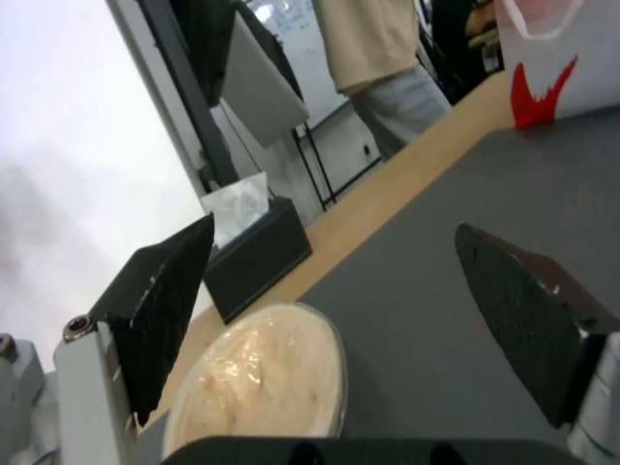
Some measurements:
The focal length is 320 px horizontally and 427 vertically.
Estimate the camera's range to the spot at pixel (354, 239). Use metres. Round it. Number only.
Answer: 0.57
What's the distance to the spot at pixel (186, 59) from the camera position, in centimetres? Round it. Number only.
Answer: 79
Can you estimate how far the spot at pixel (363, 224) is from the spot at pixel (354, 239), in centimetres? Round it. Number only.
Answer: 4
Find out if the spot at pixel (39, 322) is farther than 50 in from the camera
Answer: No
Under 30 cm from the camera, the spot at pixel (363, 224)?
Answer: No
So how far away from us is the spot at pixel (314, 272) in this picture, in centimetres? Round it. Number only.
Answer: 55
